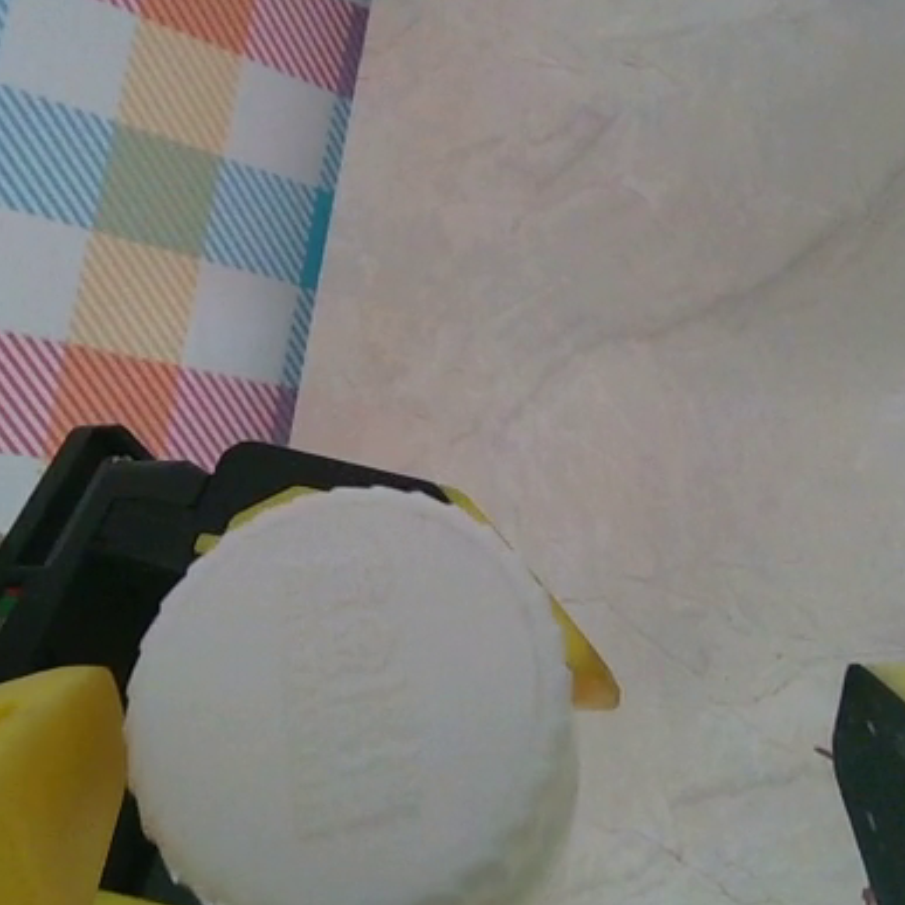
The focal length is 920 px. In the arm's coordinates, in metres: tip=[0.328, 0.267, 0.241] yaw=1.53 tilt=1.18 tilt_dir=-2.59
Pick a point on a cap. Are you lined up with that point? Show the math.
Cap: at (349, 702)
Where the gripper would land, going straight down: (480, 712)
Offset right in the picture ≈ 0.003 m
Offset up in the picture ≈ 0.000 m
Picture right, in the arm's axes = (cos(yaw), sin(yaw)) = (cos(1.53), sin(1.53)) = (0.041, 0.999)
Picture up, in the arm's axes = (-sin(yaw), cos(yaw)) = (-0.999, 0.041)
Move = offset right * picture right + offset up * picture up = 0.003 * (0.041, 0.999) + 0.000 * (-0.999, 0.041) = (0.000, 0.003) m
New position = tip + move = (0.328, 0.267) + (0.000, 0.003) = (0.328, 0.270) m
Length of the move = sqrt(0.000^2 + 0.003^2) = 0.003 m
Lined up (within 0.02 m)? 0.003 < 0.02, so yes
